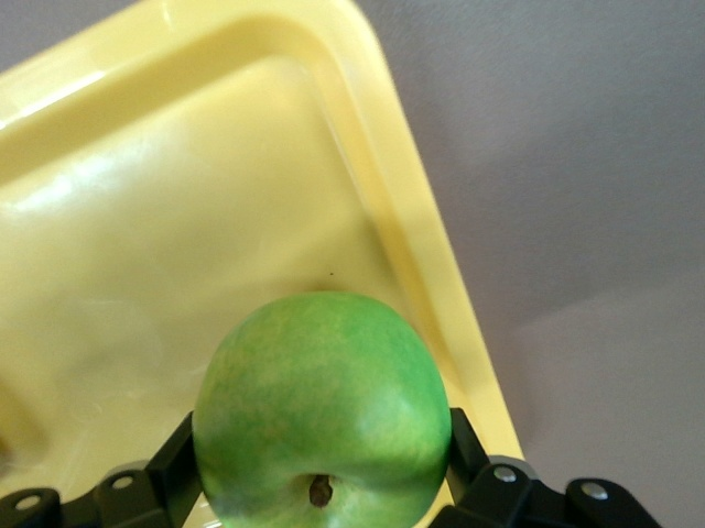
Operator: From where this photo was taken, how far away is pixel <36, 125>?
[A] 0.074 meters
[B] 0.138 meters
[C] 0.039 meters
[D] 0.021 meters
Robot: [B] 0.138 meters
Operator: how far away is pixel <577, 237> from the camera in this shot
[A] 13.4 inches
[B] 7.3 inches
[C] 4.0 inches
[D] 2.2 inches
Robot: [B] 7.3 inches
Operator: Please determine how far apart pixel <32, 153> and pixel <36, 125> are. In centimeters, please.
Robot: 1.9 centimeters
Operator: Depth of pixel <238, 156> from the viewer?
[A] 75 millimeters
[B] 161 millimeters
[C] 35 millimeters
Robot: [B] 161 millimeters
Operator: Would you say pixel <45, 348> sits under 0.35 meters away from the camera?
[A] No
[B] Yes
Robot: [B] Yes
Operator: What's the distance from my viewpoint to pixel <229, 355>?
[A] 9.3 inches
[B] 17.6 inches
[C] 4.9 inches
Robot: [C] 4.9 inches
